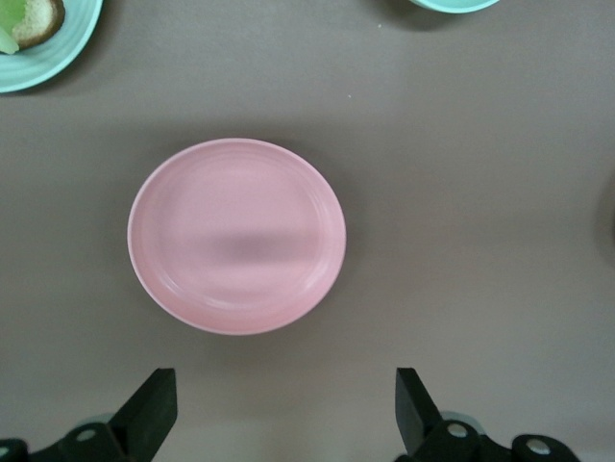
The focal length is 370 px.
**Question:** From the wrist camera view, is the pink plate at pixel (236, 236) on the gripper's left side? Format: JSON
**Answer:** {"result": true}

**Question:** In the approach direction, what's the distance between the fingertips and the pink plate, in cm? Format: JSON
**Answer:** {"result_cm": 20.6}

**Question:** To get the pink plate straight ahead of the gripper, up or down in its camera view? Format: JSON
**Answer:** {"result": "up"}

